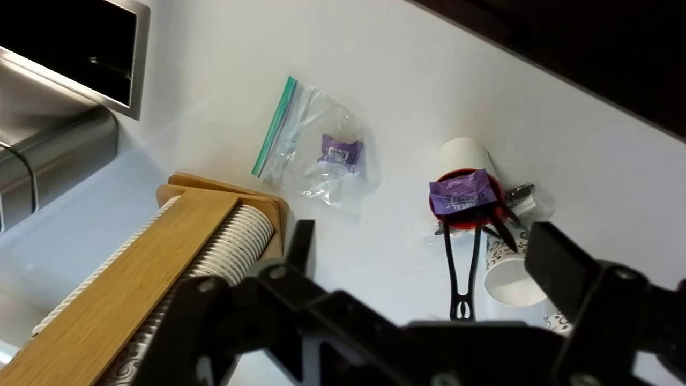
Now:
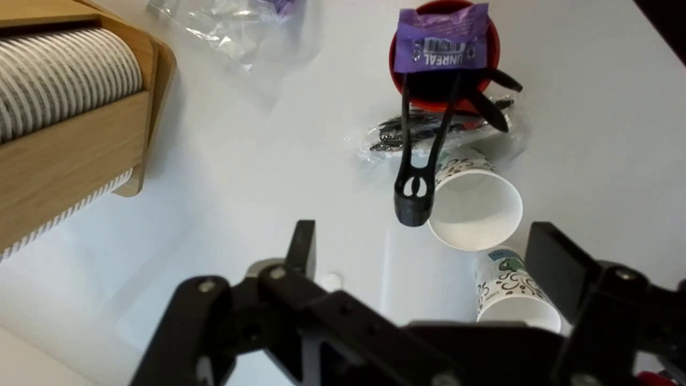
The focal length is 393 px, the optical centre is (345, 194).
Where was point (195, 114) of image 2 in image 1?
hidden
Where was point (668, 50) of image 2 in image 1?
[647, 129]
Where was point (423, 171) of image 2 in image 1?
[466, 297]
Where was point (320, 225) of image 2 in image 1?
[412, 287]
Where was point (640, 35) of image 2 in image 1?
[619, 125]
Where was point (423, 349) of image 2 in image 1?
on the gripper
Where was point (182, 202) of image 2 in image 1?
hidden
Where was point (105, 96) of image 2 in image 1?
[258, 251]
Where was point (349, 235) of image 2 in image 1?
[435, 290]
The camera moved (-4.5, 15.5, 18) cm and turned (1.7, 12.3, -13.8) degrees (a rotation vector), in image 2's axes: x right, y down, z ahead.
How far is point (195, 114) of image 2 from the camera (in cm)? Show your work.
Match in image 1: hidden, so can't triangulate
Depth ≈ 49.1 cm
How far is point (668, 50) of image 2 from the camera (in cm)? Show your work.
Match in image 1: (647, 129)
Lens distortion: small
With the camera's turn undone = (647, 129) rotated by (-1.7, -12.3, 13.8) degrees = (535, 203)
Parallax in y = 203 − 50 = 153 px
Pixels from centre = 203 − 194 = 9 px
Depth = (focal length × move down − pixels from centre × move ahead) / parallax = (393 × 15.5 − 9 × 18) / 153 = (6091.5 − 162) / 153 = 5929.5 / 153 = 38.8 cm
